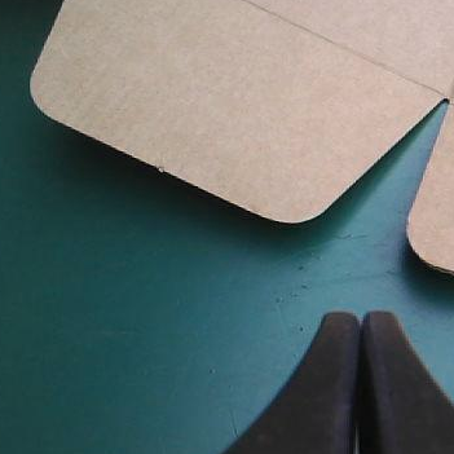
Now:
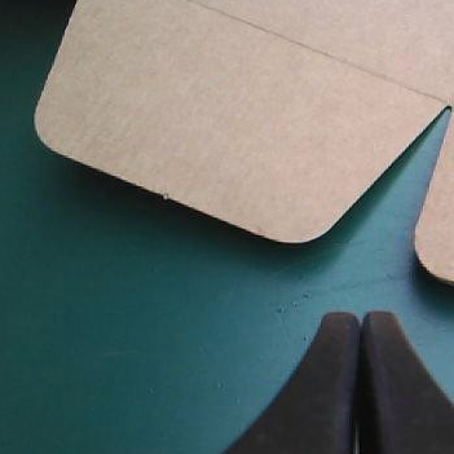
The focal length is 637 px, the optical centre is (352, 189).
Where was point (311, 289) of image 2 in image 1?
[306, 274]
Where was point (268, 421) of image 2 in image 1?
on the gripper
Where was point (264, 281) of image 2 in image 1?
[260, 264]
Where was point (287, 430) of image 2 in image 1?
on the gripper
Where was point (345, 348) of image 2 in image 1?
on the gripper
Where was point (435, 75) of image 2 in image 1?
[435, 69]
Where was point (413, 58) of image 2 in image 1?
[414, 52]
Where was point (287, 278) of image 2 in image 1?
[283, 263]
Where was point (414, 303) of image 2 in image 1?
[407, 292]
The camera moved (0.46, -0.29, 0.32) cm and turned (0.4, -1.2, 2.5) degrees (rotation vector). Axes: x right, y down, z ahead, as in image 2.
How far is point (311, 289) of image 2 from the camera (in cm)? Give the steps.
Same point in image 1: (306, 274)
Lens distortion: small
With the camera's turn undone = (306, 274) rotated by (-0.4, 1.2, -2.5) degrees = (323, 280)
Disparity in x = 323 - 311 = 12 px
Pixels from centre = 323 - 352 = -29 px
Depth = (focal length * move right - pixels from centre * move ahead) / disparity = (637 * 0.46 - (-29) * 0.32) / 12 = (293.02 - (-9.28)) / 12 = 302.3 / 12 = 25.2 cm
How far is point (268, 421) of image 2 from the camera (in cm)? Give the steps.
Same point in image 1: it moves with the camera, so can't triangulate
Depth by eye ~ 8.1 cm
